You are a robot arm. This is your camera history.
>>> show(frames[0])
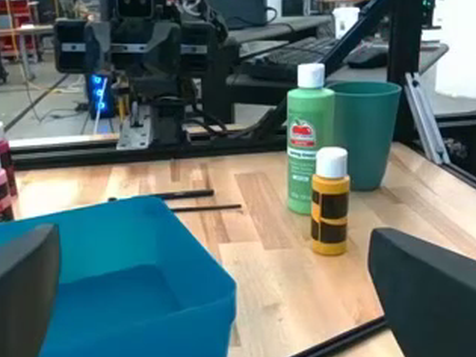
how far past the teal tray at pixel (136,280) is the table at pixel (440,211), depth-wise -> Around 113 mm deeper.
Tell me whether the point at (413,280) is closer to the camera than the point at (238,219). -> yes
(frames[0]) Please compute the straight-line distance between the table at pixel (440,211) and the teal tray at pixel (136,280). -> Best guess: 324 mm.
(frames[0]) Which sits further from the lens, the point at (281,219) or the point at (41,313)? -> That's the point at (281,219).
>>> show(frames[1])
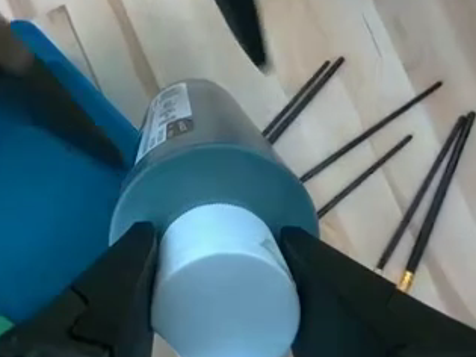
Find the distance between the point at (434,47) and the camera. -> Roughly 391 mm from the viewpoint.
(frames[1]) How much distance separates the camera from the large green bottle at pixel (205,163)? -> It's 106 mm away.
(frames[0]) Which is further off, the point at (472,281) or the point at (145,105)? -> The point at (145,105), it's more distant.
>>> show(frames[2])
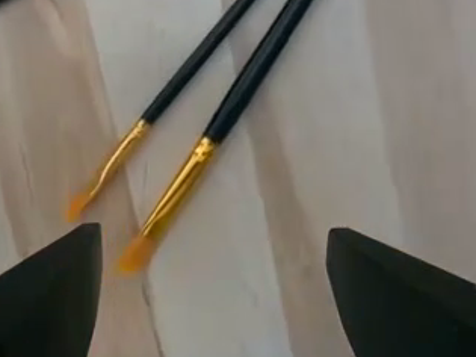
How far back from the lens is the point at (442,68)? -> 174 mm or so.
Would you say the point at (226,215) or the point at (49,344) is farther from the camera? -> The point at (226,215) is more distant.
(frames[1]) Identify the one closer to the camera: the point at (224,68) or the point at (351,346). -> the point at (351,346)
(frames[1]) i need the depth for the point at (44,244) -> Somewhere near 382 mm.
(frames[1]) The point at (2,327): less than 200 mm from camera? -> no
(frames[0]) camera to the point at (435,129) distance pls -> It's roughly 668 mm from the lens.
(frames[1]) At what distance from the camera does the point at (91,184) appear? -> Close to 382 mm.
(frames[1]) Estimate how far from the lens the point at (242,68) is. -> Somewhere near 385 mm.
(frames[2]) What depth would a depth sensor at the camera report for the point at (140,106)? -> Around 160 mm.
